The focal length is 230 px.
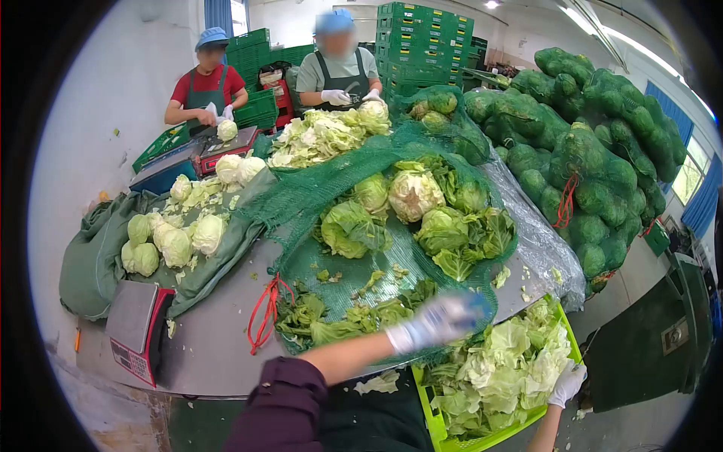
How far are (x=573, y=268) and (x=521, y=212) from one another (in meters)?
0.319

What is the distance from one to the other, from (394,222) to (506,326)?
1.520ft

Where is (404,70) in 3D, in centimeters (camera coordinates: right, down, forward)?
(25.2, -185.0, 205.3)

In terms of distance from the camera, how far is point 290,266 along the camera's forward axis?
63.1 centimetres

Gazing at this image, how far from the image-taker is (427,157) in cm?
74.0

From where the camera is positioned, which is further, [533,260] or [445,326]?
[533,260]

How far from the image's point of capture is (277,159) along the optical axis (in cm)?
91.7

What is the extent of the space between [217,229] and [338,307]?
448 millimetres

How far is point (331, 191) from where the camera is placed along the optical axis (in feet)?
2.064

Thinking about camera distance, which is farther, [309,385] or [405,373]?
[405,373]

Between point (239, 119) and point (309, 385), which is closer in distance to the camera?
point (309, 385)

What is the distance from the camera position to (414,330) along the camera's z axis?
1.275ft

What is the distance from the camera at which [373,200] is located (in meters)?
0.702

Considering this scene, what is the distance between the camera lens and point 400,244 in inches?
26.81

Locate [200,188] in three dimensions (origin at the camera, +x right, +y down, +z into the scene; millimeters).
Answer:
(-866, -234, 831)

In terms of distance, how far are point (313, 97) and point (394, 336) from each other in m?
1.188

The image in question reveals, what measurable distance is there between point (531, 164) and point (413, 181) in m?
0.634

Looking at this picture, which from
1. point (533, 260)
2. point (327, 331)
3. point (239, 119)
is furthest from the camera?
point (239, 119)

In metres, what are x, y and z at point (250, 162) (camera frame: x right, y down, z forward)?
(-0.509, -0.292, 0.753)

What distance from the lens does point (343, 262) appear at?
62.4cm

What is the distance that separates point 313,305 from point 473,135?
0.920m

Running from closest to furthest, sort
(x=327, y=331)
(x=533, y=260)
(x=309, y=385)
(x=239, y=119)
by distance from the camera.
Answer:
(x=309, y=385)
(x=327, y=331)
(x=533, y=260)
(x=239, y=119)

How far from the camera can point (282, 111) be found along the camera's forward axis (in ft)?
8.225
